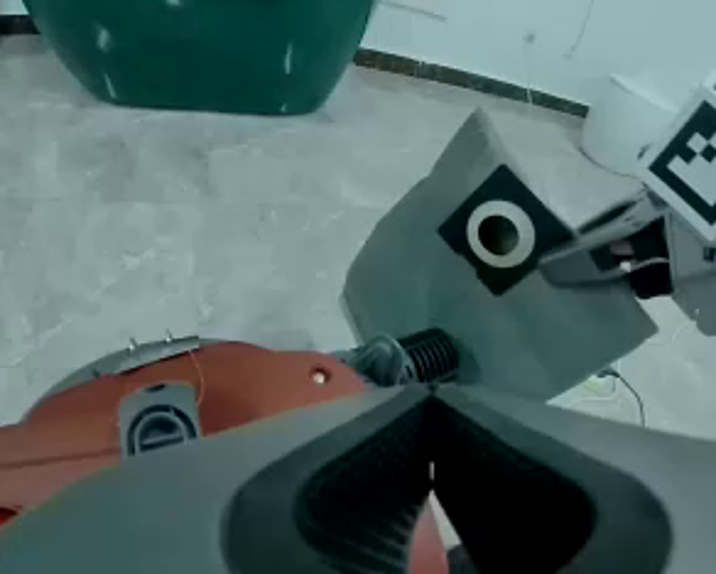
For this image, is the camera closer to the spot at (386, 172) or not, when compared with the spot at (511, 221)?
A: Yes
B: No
B
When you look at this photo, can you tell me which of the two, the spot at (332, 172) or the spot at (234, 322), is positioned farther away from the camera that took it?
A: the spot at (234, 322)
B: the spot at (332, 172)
B
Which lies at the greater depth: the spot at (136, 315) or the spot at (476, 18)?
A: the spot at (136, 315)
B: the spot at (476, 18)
B
